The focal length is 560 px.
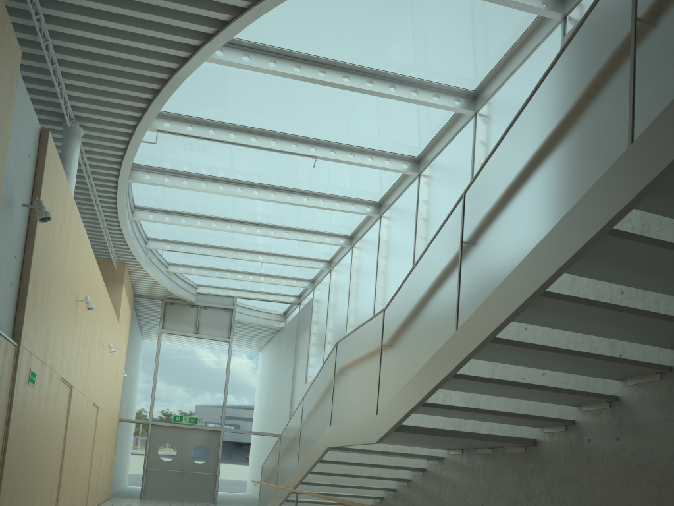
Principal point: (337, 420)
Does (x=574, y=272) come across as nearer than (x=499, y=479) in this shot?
Yes

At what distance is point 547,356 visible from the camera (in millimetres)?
3762

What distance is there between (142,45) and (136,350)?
10.7 metres

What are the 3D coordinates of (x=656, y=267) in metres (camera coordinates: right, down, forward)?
(1.69, -0.81, 2.96)

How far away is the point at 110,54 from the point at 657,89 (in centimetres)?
568

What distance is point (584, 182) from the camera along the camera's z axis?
105 inches

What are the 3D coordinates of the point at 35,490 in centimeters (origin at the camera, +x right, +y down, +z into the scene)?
(-339, 79, 629)

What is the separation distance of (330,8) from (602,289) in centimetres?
409

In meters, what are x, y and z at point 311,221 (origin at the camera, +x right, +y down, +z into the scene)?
(-0.53, -4.05, 11.36)

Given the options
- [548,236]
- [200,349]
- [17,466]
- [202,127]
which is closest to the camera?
[548,236]

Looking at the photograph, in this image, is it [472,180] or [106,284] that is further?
[106,284]

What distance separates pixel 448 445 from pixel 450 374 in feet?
8.10

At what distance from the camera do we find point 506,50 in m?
6.40

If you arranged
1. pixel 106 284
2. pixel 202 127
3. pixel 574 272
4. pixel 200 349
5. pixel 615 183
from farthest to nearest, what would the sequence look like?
pixel 200 349 → pixel 106 284 → pixel 202 127 → pixel 574 272 → pixel 615 183

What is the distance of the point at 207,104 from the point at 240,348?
30.3 feet

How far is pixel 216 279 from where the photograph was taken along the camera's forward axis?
15.6 metres

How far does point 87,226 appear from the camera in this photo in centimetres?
1071

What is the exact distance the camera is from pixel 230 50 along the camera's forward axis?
6.36m

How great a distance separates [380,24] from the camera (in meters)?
6.02

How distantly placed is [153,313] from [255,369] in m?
3.24

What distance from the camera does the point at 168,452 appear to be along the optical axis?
1570cm

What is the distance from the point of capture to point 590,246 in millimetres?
2613

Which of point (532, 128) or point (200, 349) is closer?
point (532, 128)
